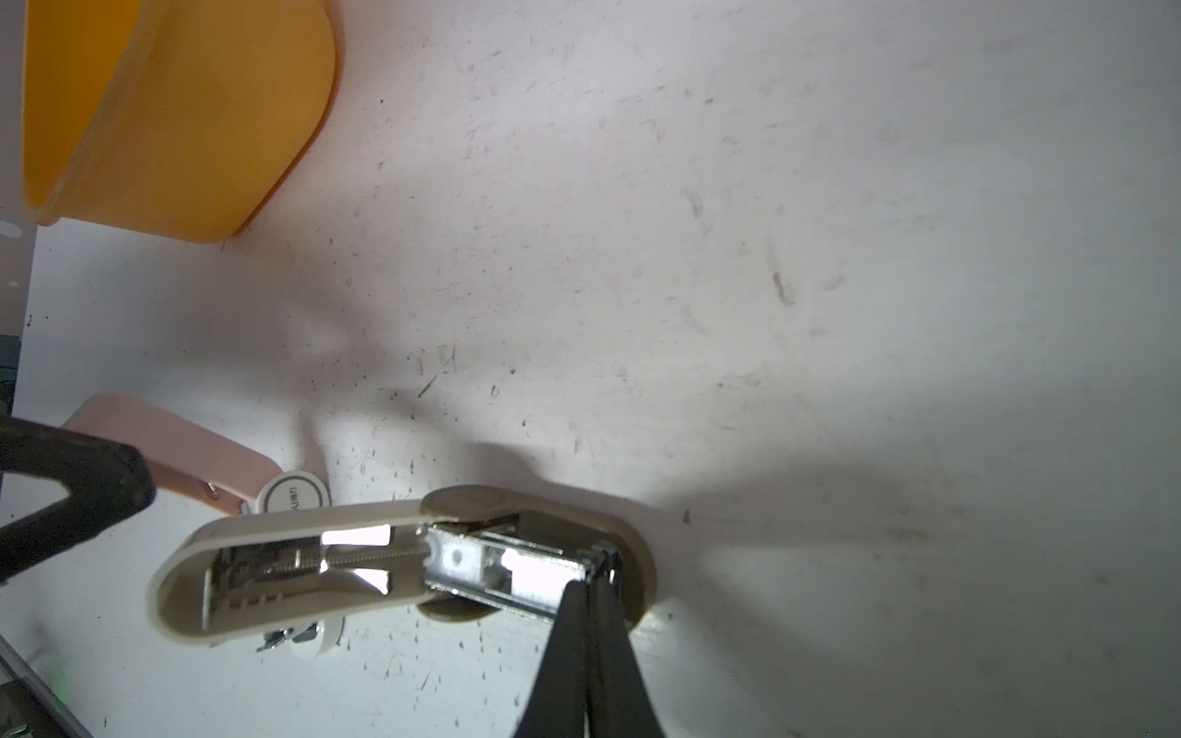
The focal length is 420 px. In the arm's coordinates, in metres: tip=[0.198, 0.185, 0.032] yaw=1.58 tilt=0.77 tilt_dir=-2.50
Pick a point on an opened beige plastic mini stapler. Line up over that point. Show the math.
Opened beige plastic mini stapler: at (357, 517)
Spot straight below the gripper: (618, 573)
Offset right in the picture ≈ -0.054 m
Offset up in the picture ≈ 0.015 m
Picture right, in the arm's axes = (cos(yaw), sin(yaw)) = (cos(1.58), sin(1.58)) = (-0.009, 1.000)
Picture up, in the arm's axes = (-sin(yaw), cos(yaw)) = (-1.000, -0.009)
Move = offset right · picture right + offset up · picture up = -0.054 · (-0.009, 1.000) + 0.015 · (-1.000, -0.009) = (-0.015, -0.054) m
Target = tip + move = (0.198, 0.185) + (-0.015, -0.054) = (0.183, 0.131) m
Distance to move = √((-0.015)² + (-0.054)²) = 0.056 m
Lined up to begin with (within 0.02 m)? 0.056 ≥ 0.02, so no
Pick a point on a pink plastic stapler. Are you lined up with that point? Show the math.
Pink plastic stapler: at (191, 457)
Spot straight below the gripper: (618, 573)
Offset right in the picture ≈ -0.138 m
Offset up in the picture ≈ 0.027 m
Picture right, in the arm's axes = (cos(yaw), sin(yaw)) = (cos(1.58), sin(1.58)) = (-0.009, 1.000)
Picture up, in the arm's axes = (-sin(yaw), cos(yaw)) = (-1.000, -0.009)
Move = offset right · picture right + offset up · picture up = -0.138 · (-0.009, 1.000) + 0.027 · (-1.000, -0.009) = (-0.026, -0.138) m
Target = tip + move = (0.198, 0.185) + (-0.026, -0.138) = (0.172, 0.047) m
Distance to move = √((-0.026)² + (-0.138)²) = 0.140 m
Lined up (within 0.02 m)? 0.140 ≥ 0.02, so no
